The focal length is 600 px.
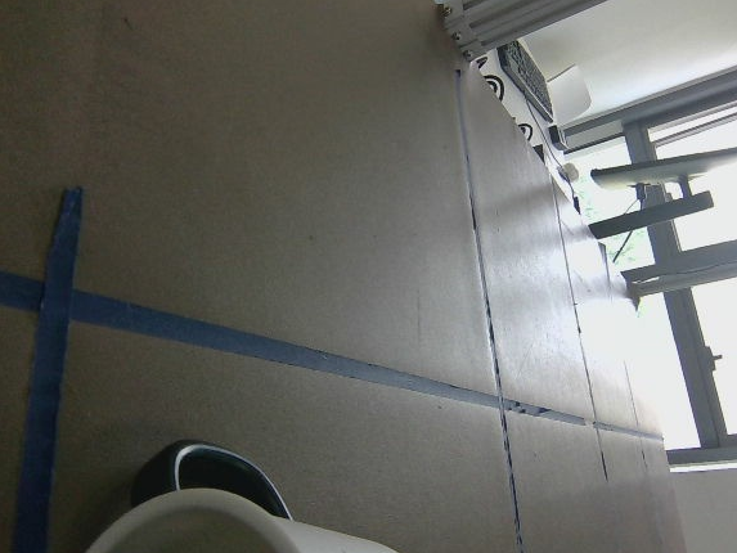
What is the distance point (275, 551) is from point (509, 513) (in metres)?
0.358

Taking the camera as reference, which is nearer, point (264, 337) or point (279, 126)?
point (264, 337)

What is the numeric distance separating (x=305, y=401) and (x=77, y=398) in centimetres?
11.7

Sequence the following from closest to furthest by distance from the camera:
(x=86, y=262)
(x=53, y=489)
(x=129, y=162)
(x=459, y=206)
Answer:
(x=53, y=489) < (x=86, y=262) < (x=129, y=162) < (x=459, y=206)

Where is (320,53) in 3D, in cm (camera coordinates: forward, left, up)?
(37.5, 3.0, 14.0)

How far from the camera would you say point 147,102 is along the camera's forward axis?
0.239 m

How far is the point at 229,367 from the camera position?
0.246m

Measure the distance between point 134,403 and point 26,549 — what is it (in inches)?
2.09

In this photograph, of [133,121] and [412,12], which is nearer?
[133,121]

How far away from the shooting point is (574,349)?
816 millimetres

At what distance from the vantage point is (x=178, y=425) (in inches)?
8.53

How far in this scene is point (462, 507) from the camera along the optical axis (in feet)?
1.327

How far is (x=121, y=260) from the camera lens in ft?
0.693

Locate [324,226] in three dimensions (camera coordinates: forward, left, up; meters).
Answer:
(0.333, 0.024, 0.028)

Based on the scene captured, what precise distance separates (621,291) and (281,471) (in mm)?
1274

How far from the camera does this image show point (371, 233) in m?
0.379

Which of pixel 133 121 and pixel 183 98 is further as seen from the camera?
pixel 183 98

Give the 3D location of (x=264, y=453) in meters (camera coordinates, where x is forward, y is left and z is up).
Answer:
(0.251, 0.044, -0.075)

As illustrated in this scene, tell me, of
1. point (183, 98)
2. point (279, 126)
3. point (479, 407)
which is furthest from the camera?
point (479, 407)

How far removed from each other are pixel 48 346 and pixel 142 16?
14.5 cm

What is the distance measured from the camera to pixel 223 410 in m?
0.237

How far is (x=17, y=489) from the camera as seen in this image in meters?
0.164

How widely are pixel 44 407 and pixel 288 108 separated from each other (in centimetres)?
20.7
